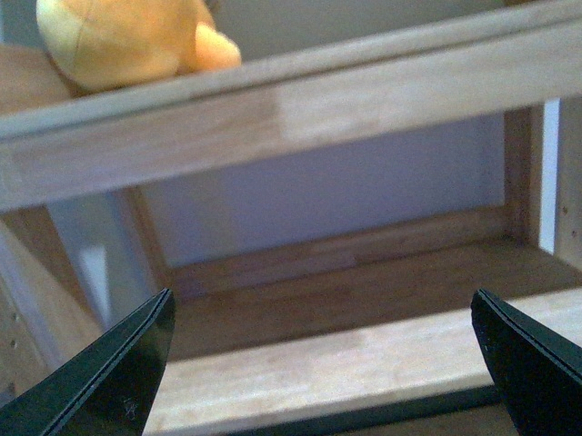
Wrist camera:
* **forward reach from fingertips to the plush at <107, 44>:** 0.24 m.
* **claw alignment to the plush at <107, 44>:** Left: 0.16 m, then up: 0.05 m.
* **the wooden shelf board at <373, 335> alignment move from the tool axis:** Right: 0.09 m, then down: 0.27 m.
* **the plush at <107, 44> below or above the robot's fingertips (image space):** Above.
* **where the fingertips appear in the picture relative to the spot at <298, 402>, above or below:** Above.
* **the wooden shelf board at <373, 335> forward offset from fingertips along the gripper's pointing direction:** 0.24 m.
